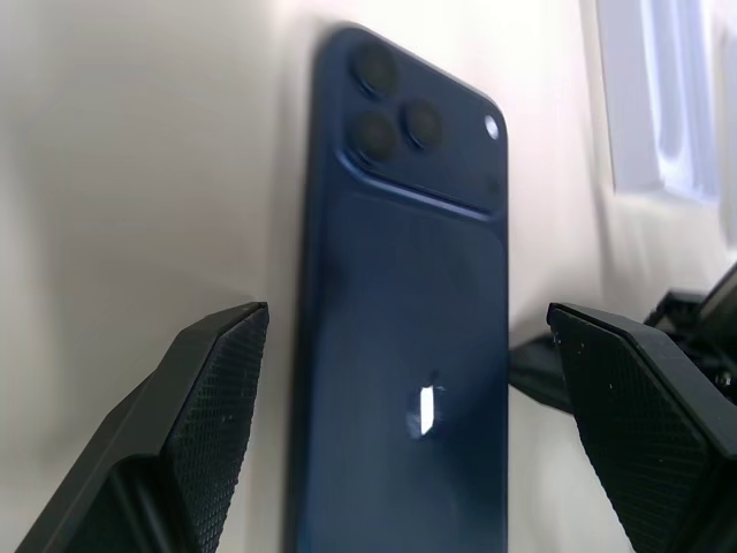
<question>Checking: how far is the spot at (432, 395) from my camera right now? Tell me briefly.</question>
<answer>The camera is separated from the spot at (432, 395) by 5.1 in.</answer>
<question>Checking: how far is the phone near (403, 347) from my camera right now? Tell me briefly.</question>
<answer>The camera is separated from the phone near (403, 347) by 4.8 in.</answer>
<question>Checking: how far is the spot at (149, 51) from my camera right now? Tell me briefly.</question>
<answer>The camera is separated from the spot at (149, 51) by 3.8 in.</answer>
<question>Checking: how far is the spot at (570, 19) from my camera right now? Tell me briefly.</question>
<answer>The camera is separated from the spot at (570, 19) by 8.4 in.</answer>
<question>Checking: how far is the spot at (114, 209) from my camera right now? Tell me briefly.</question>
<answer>The camera is separated from the spot at (114, 209) by 3.5 in.</answer>
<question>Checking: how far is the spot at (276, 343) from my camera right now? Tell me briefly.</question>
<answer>The camera is separated from the spot at (276, 343) by 4.2 in.</answer>
